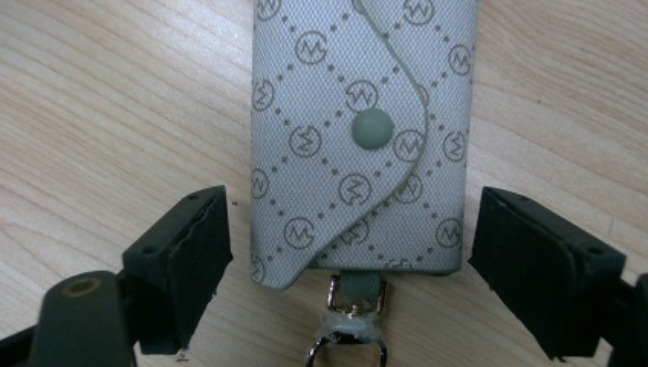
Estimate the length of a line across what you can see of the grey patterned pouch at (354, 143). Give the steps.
Actual size ≈ 5.9 cm
Endpoints: (252, 143), (464, 145)
Apparent size = √((464 - 252)² + (145 - 143)²) = 212 px
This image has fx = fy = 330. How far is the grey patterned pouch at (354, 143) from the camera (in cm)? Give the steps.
Distance from the camera = focal length × actual size / apparent size = 330 × 5.9 / 212 = 9.2 cm
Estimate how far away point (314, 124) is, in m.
0.087
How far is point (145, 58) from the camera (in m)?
0.111
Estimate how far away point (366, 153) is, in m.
0.086
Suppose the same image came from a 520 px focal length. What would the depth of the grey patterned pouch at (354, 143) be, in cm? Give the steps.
Distance from the camera = focal length × actual size / apparent size = 520 × 5.9 / 212 = 14.5 cm
